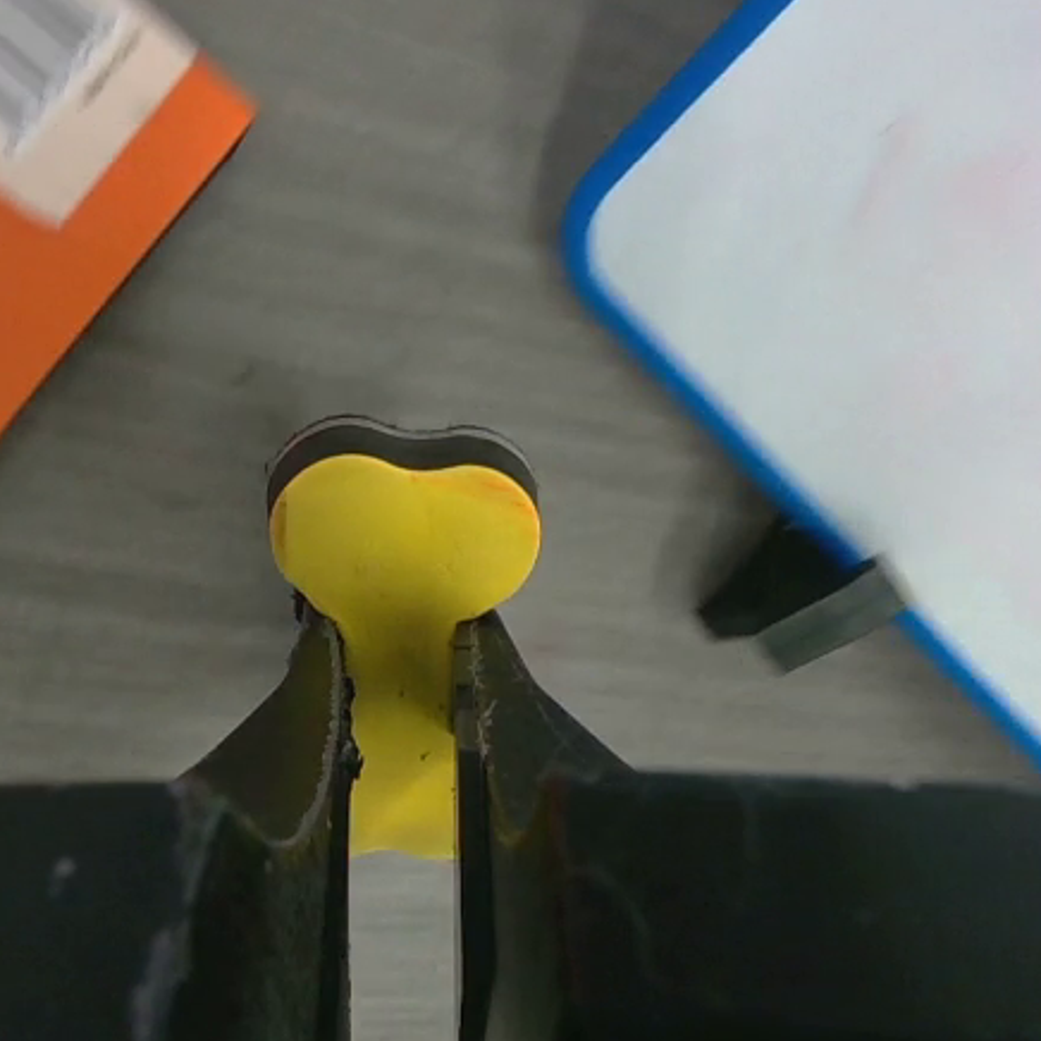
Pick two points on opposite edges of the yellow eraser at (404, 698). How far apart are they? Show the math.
Physical span ≈ 6.3 cm
Edge pixels: (404, 430), (404, 853)
Span in the image = 853 − 430 = 423 px
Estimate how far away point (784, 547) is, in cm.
22.8
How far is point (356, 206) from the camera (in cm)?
19.1
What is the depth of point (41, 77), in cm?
15.0
